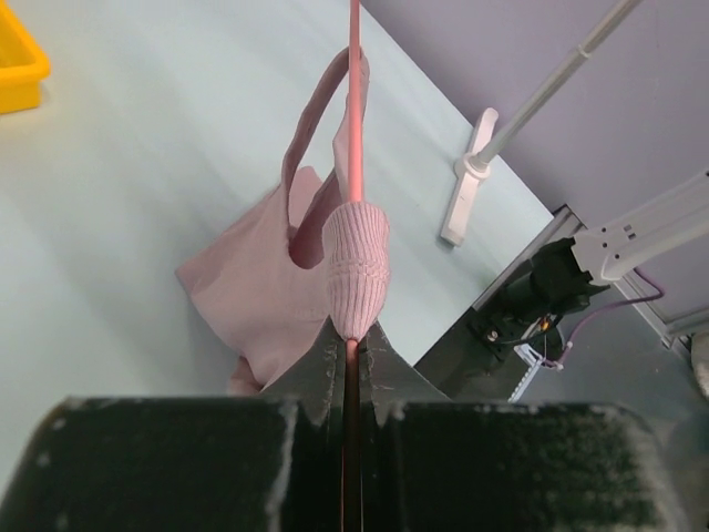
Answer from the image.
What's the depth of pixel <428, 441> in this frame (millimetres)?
32

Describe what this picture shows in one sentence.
A dark gripper is at the ribbed end of a pink cloth item on a pale tabletop, with a white stand and part of a robot arm off to the right.

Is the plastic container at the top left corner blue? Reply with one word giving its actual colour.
Yellow

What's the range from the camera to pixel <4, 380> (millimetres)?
355

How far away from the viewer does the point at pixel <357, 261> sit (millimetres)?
124

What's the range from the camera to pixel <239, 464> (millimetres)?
31

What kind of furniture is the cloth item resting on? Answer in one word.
Table

